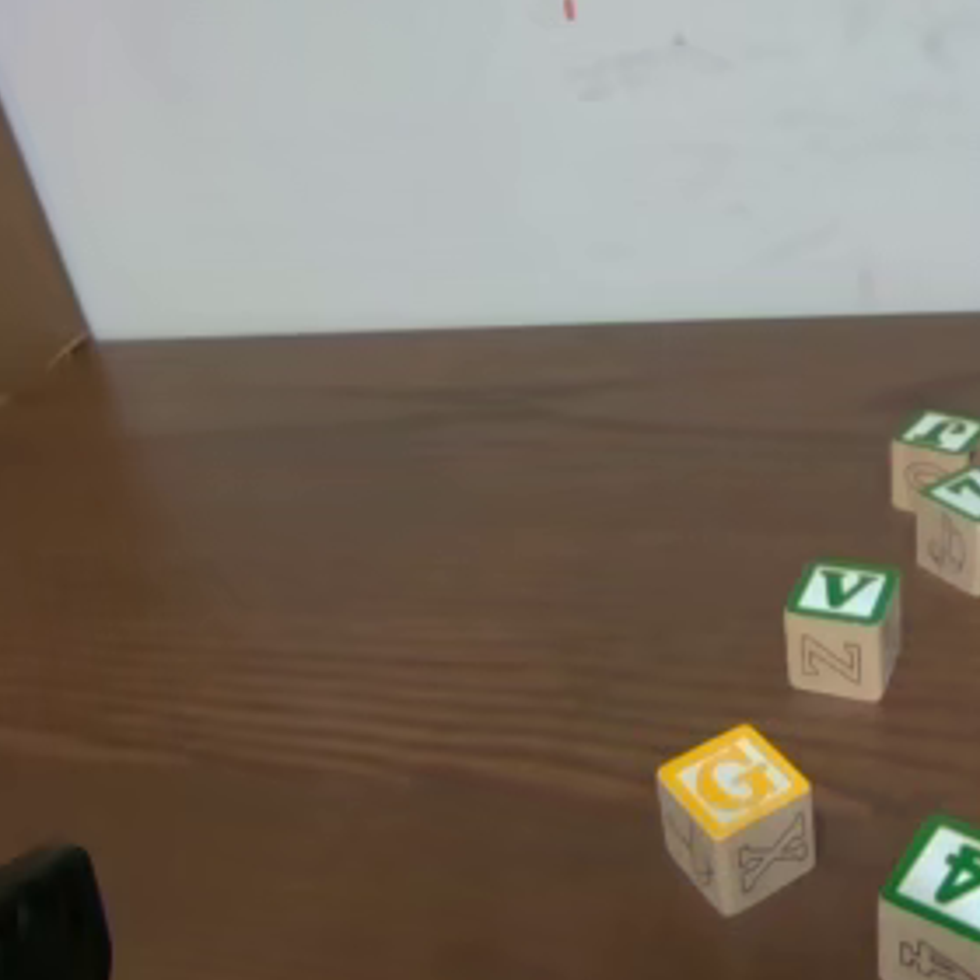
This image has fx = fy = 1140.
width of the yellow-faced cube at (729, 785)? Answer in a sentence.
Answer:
The yellow-faced cube at (729, 785) is approximately 4.1 centimeters in width.
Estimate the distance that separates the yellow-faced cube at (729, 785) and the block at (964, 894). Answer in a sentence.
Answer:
A string stretched from the yellow-faced cube at (729, 785) to the block at (964, 894) would measure 6.3 centimeters.
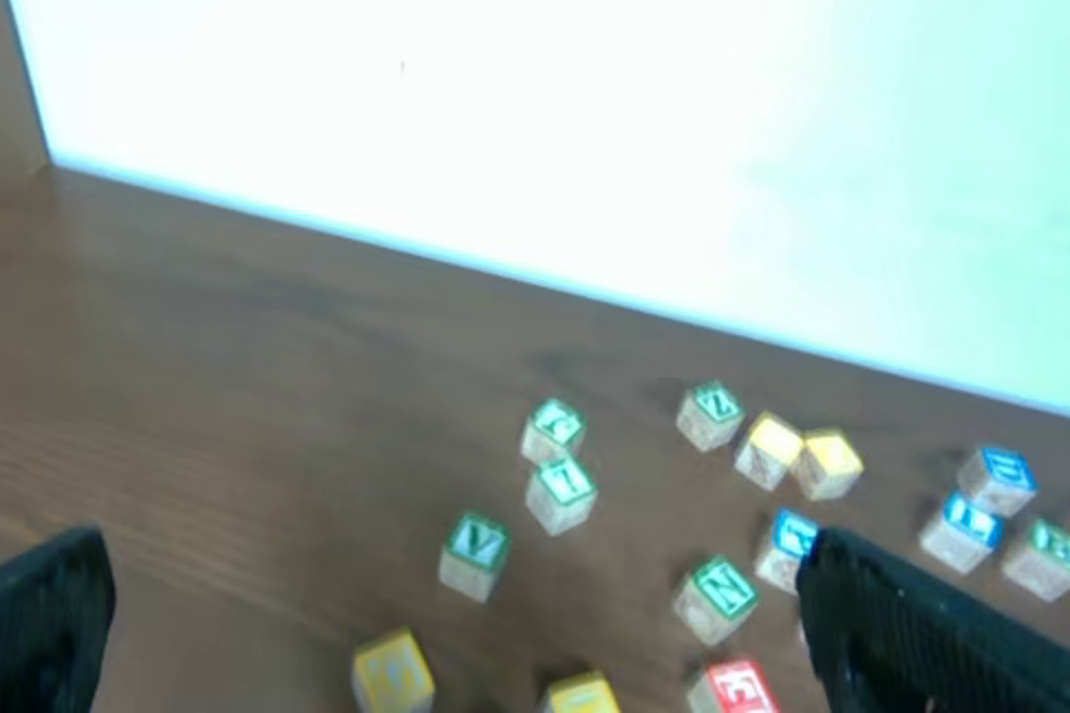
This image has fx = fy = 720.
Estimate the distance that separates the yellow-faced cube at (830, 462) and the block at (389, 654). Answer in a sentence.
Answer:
A string stretched from the yellow-faced cube at (830, 462) to the block at (389, 654) would measure 31.8 centimeters.
